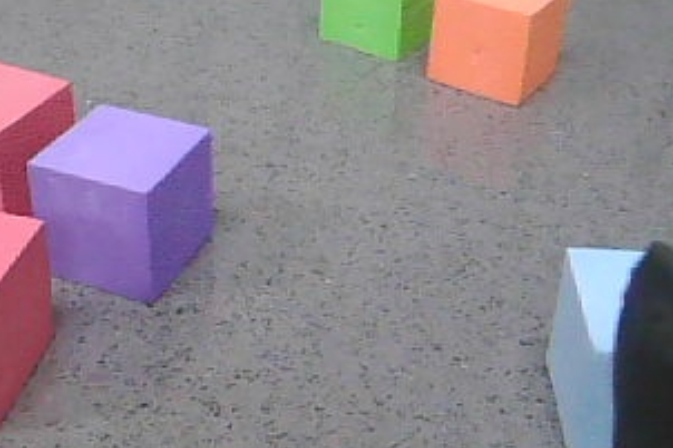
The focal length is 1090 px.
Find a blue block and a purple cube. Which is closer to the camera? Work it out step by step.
Blue block: pixel (591, 351), depth ≈ 38.4 cm
Purple cube: pixel (123, 197), depth ≈ 45.9 cm
Comparison: 38.4 < 45.9
Answer: blue block
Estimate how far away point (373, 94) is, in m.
0.659
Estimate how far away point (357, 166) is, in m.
0.590
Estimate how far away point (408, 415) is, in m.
0.432
